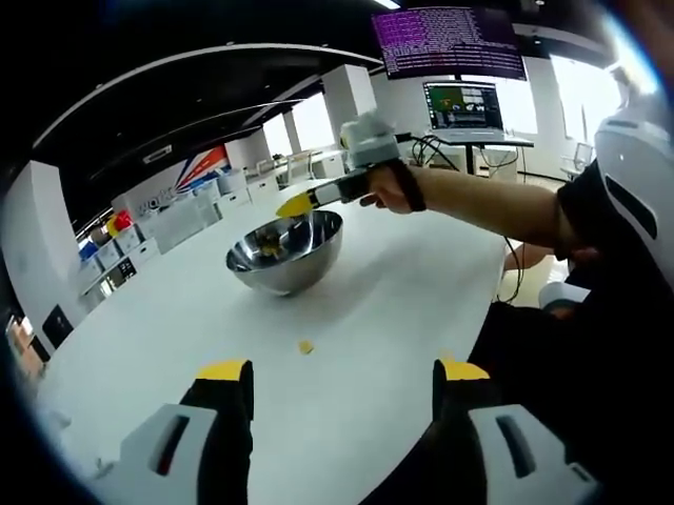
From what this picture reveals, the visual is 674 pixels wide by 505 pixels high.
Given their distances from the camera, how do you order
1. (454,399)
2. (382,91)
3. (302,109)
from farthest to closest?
1. (302,109)
2. (382,91)
3. (454,399)

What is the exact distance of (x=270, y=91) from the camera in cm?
387.7

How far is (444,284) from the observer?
0.979 ft

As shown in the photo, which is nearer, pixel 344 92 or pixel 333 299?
pixel 333 299

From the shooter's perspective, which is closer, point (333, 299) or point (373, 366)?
point (373, 366)

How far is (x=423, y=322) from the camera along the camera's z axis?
0.824ft

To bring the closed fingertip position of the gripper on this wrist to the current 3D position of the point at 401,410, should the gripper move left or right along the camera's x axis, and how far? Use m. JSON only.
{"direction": "right", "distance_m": 0.055}

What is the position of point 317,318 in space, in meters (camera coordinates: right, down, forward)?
(-0.038, 0.085, 0.300)

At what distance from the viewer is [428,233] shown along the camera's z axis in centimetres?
44.0

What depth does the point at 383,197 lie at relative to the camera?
0.310 meters

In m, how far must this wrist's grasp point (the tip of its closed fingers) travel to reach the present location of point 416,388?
0.120

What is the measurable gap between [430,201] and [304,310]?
9.42 inches

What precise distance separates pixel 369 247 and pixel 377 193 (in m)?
0.150

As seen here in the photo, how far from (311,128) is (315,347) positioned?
616.6cm

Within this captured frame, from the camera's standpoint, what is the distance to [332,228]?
373mm

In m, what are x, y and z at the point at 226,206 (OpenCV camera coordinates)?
(-1.288, -0.550, 2.156)

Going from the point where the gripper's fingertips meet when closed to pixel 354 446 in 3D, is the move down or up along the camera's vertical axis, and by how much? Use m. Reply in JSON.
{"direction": "down", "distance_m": 0.115}

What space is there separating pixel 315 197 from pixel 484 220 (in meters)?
0.239

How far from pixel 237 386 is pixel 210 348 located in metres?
0.271

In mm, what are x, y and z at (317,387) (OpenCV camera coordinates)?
(-28, 138, 205)

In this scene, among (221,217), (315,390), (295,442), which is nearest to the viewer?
(295,442)

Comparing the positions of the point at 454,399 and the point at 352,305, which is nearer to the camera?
the point at 454,399

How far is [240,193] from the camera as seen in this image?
87.86 inches

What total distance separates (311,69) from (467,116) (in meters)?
4.315

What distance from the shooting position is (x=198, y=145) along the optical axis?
201.72 inches

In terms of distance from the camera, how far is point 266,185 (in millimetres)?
2434

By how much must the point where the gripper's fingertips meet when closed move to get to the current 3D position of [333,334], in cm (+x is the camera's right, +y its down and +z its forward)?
(-1.2, 4.7, 14.5)
